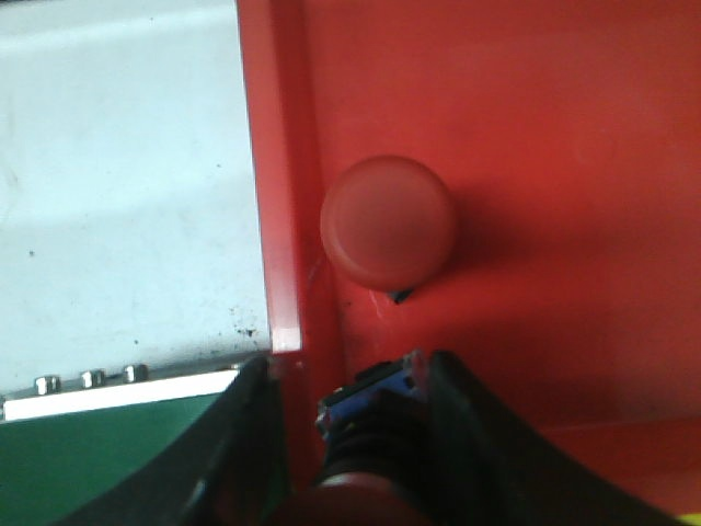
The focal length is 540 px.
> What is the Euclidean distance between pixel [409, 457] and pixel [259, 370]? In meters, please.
0.034
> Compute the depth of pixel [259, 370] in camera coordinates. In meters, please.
0.104
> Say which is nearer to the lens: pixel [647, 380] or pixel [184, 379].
pixel [184, 379]
